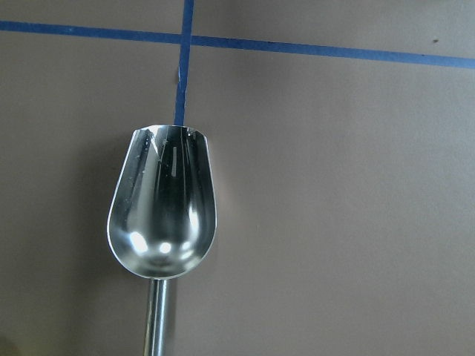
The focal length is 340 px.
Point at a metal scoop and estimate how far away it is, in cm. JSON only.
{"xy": [162, 214], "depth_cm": 32.8}
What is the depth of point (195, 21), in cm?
35.8
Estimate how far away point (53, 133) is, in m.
0.35
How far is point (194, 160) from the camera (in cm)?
33.9
